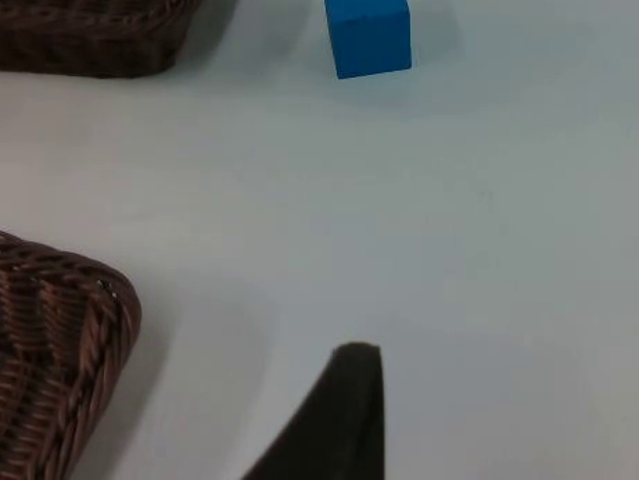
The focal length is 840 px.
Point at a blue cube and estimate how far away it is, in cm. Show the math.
Pixel: (368, 22)
Edges: (327, 27), (409, 15)
Apparent size = sqrt((409 - 327)**2 + (27 - 15)**2) = 83 px
Physical size ~ 5.1 cm
Distance from the camera = focal length * physical size / apparent size = 840 * 5.1 / 83 = 51.6 cm
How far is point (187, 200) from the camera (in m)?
0.485
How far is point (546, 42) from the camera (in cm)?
56.8
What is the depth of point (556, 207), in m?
0.478
